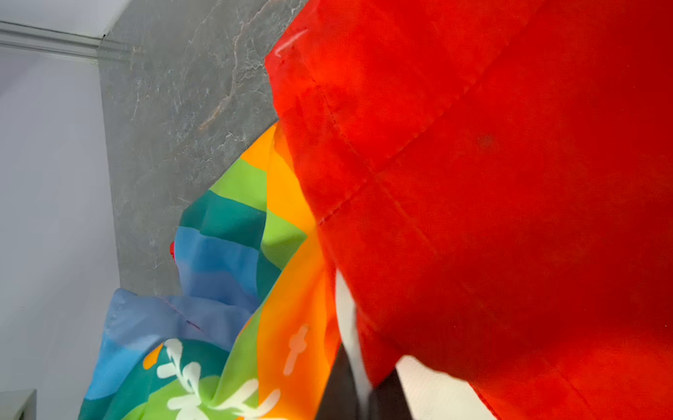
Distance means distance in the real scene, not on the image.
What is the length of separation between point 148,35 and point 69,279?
0.456m

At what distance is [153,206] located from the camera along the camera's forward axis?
47.4cm

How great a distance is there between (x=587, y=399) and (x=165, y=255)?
1.519ft

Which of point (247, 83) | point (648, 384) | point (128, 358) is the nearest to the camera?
point (648, 384)

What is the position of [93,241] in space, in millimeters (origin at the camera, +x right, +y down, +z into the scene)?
(-447, 50, 658)

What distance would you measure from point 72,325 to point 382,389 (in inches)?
29.96

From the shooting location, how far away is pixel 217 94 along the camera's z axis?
1.015 ft

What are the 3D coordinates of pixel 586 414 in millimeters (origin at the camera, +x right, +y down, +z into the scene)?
(87, 66, 116)

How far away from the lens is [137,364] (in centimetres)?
23.0

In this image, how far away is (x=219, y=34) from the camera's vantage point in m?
0.294

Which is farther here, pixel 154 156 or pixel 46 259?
pixel 46 259

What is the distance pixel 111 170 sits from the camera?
614 mm

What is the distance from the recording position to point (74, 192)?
2.078 ft

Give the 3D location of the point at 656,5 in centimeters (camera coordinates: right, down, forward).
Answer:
(9.3, -5.5, 8.2)

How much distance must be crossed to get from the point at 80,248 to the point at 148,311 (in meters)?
0.526

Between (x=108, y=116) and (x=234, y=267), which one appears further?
(x=108, y=116)

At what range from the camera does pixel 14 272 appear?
59.7 centimetres

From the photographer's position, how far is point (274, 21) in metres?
0.235

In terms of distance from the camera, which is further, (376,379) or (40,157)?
(40,157)

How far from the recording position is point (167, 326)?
23.6cm

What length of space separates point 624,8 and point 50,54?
805 millimetres

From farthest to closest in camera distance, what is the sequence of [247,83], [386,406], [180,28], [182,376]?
1. [180,28]
2. [247,83]
3. [182,376]
4. [386,406]

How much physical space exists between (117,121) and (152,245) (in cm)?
21.7
